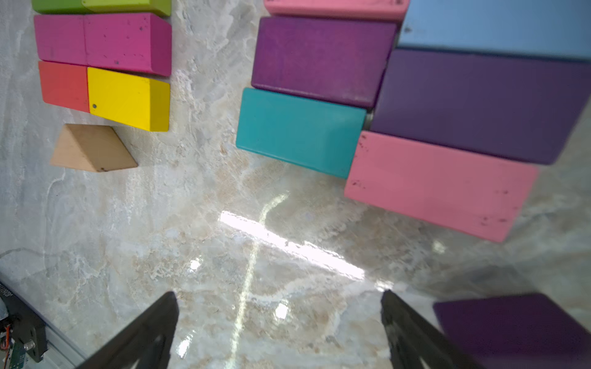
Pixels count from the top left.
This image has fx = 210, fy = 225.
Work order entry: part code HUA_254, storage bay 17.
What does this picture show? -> Colourful blocks are arranged on a grey marbled surface, seen from above with dark gripper fingers at the bottom edge.
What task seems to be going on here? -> A gripper seems to be sorting or arranging coloured blocks on a surface.
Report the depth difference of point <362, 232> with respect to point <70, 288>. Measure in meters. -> approx. -0.128 metres
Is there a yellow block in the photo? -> Yes, there is.
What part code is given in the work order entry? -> The part code is HUA_254.
